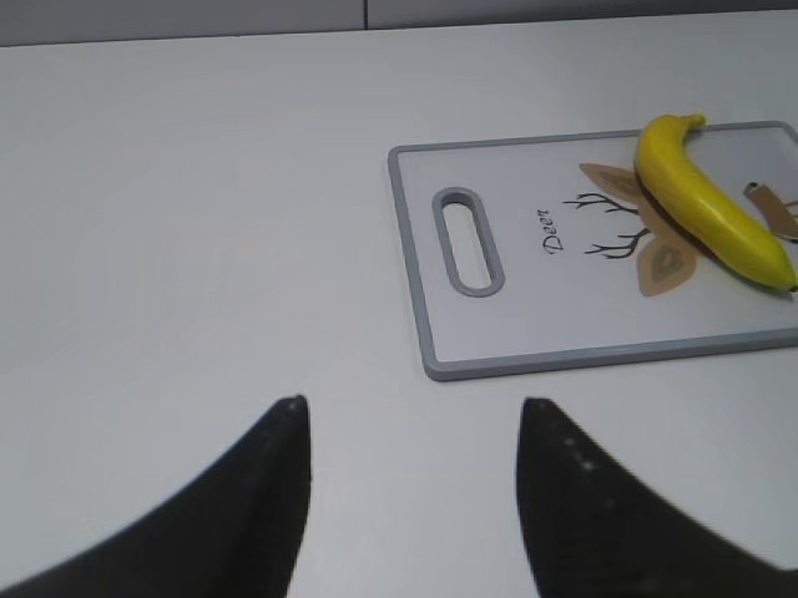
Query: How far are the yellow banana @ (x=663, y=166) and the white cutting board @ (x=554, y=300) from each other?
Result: 5.6 inches.
